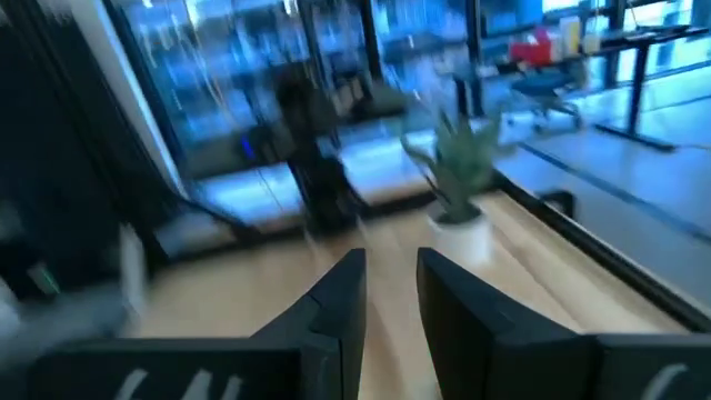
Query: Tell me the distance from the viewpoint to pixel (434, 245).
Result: 0.58m
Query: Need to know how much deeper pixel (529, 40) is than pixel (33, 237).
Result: 1.98m
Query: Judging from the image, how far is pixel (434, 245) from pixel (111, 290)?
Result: 0.59m
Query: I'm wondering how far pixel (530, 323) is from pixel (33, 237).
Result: 0.85m
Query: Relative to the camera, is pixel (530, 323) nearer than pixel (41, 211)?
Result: yes
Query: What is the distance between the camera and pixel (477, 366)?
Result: 0.06m
